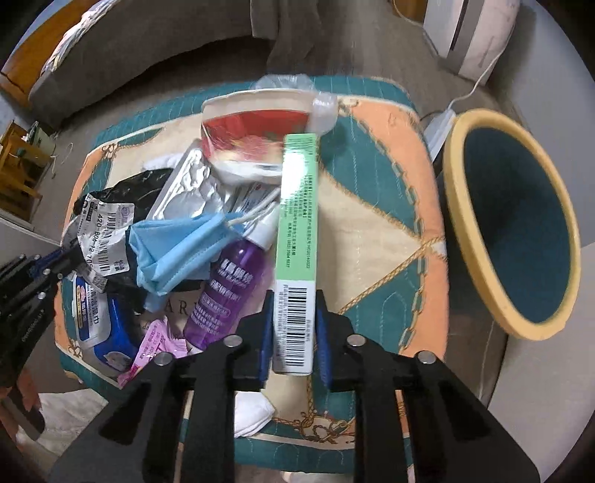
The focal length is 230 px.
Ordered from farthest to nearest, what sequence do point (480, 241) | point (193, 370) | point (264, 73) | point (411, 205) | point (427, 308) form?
point (264, 73) > point (411, 205) > point (427, 308) > point (480, 241) > point (193, 370)

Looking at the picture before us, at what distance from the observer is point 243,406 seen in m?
0.14

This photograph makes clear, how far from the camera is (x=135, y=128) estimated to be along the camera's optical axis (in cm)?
24.4

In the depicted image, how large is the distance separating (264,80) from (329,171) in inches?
4.22

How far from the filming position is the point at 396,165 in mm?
184

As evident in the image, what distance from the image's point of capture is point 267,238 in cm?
16.9

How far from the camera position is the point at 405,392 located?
61mm

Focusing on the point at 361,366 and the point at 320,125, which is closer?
the point at 361,366

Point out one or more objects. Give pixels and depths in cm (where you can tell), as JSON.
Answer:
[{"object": "blue face mask", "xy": [175, 252], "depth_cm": 14.0}, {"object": "yellow-rimmed bin", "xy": [517, 222]}, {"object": "red-printed bowl", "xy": [257, 126], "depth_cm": 16.0}, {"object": "green-and-white medicine box", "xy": [296, 259], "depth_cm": 10.3}, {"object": "foil pack", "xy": [186, 193], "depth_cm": 17.1}, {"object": "patterned cushion", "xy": [376, 222], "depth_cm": 17.2}]

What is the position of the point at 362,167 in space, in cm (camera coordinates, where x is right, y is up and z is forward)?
(6.0, 6.7, 18.7)

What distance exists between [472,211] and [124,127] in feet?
1.46

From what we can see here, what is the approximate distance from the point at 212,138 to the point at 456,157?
0.678 feet

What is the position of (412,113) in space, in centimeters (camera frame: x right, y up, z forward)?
(13.4, 14.8, 20.4)

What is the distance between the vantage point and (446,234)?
0.560ft

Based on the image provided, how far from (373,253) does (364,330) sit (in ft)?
0.19

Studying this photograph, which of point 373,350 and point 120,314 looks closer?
point 373,350

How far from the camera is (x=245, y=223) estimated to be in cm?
17.1

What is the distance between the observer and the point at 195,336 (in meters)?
0.15
